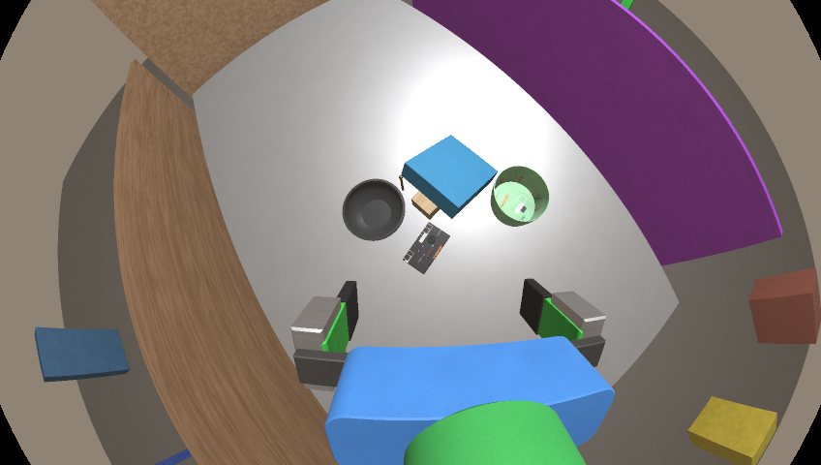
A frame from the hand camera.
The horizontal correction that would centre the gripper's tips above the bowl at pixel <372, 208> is 7 inches.
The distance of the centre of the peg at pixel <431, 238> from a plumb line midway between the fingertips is 4 inches.
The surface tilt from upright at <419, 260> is 90°.
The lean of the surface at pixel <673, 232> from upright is 0°.
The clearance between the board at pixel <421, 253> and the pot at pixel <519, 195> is 4 inches.
